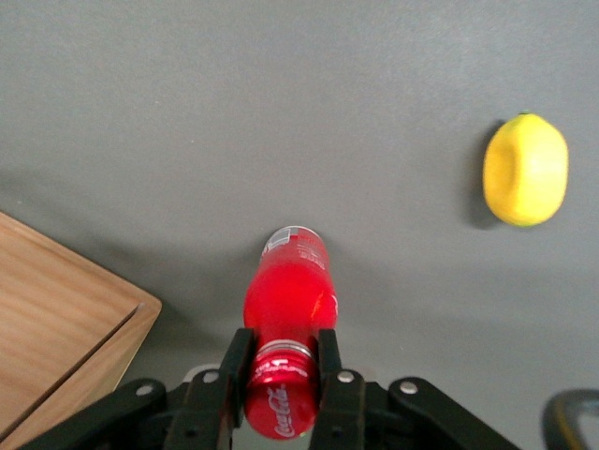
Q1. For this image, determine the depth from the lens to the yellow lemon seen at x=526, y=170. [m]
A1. Approx. 0.257 meters

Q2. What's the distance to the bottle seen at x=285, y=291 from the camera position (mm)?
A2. Approx. 170 millimeters

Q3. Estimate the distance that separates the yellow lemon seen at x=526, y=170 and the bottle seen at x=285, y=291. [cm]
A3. Approx. 20.2 centimeters

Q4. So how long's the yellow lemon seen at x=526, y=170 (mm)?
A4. Approx. 87 millimeters

